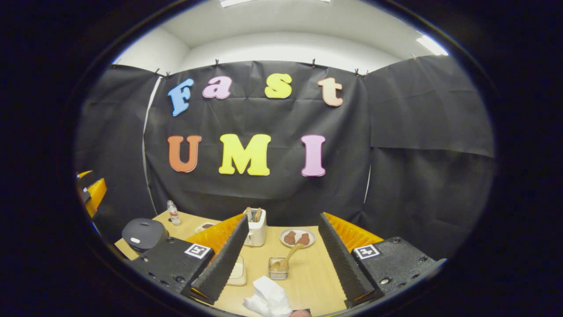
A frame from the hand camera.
What's the distance from my viewpoint to the plate located at (297,237)?
A) 1124mm
B) 726mm
Answer: B) 726mm
How much farther from the viewer is the spot at (357,217) than the spot at (263,266)?
A) 1641mm
B) 912mm
C) 282mm
D) 507mm
Answer: D) 507mm
how far is it the spot at (184,144) to the white holder located at (255,227)
A) 1542mm
B) 861mm
Answer: B) 861mm
